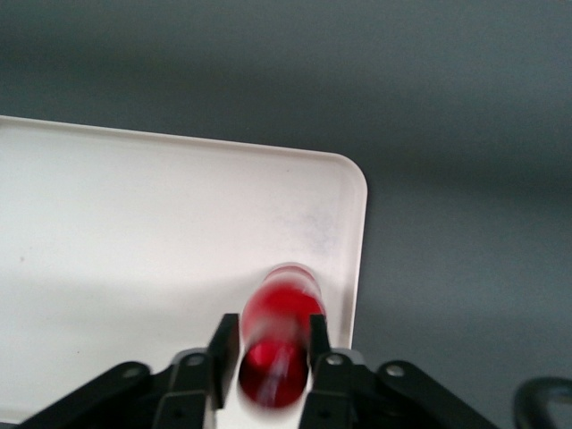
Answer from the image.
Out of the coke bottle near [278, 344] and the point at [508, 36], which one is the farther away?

point at [508, 36]

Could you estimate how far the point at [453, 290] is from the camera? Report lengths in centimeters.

31.5

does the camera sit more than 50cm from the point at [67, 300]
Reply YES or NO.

NO

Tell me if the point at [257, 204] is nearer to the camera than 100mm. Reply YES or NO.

NO

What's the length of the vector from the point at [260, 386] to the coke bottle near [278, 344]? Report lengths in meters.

0.016

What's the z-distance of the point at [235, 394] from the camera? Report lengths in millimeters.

305

